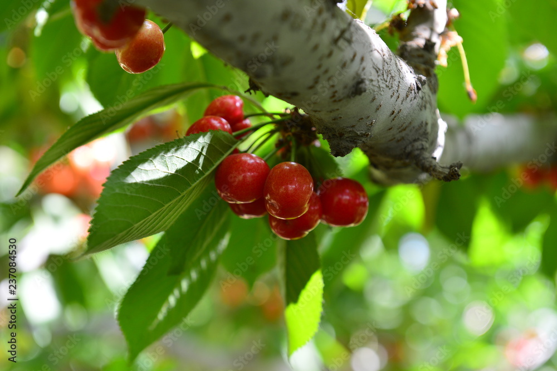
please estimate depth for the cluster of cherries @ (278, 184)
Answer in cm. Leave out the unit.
23
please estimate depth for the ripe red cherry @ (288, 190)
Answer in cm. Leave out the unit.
23
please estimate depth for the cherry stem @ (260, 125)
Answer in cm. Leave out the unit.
25
